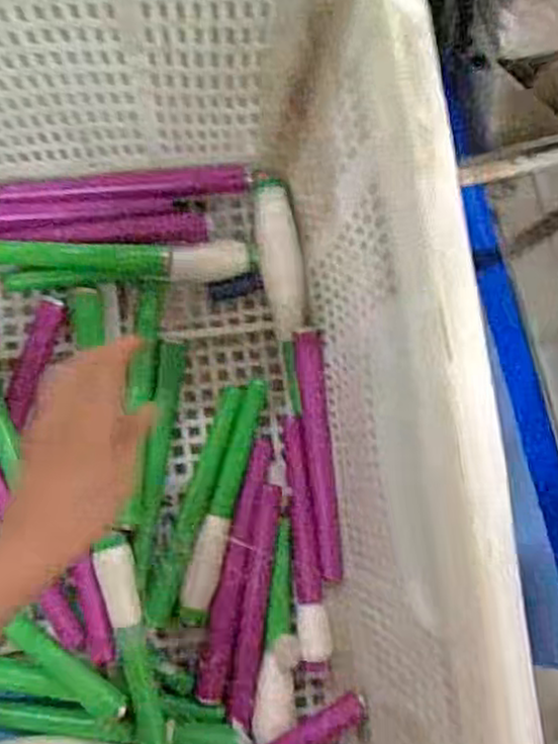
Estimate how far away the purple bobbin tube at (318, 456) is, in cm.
60.0
